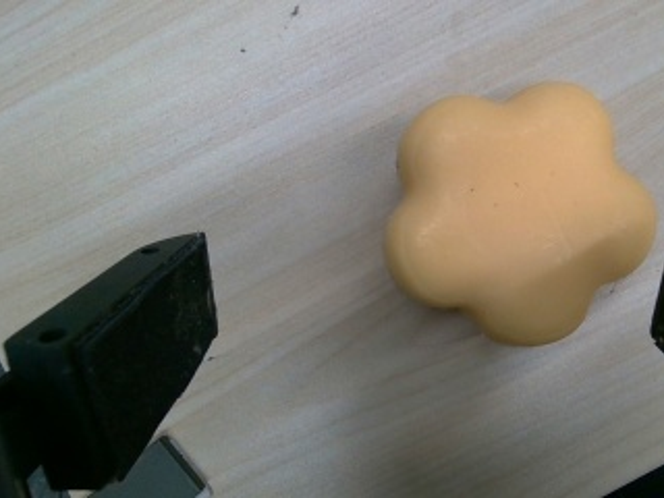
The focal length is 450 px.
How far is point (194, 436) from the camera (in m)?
0.13
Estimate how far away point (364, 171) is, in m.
0.13
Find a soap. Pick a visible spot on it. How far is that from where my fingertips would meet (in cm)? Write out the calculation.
Where the fingertips would meet: pixel (443, 275), depth ≈ 11.2 cm
Soap: pixel (521, 208), depth ≈ 9.8 cm
Ahead = object depth - fingertip depth = 9.8 - 11.2 = -1.4 cm
Right of the fingertips ≈ 1.6 cm
Down from the fingertips ≈ -1.5 cm
Straight-line distance = √(ahead² + right² + down²) = √((-1.4)² + 1.6² + (-1.5)²) = 2.6 cm
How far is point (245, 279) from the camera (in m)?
0.13
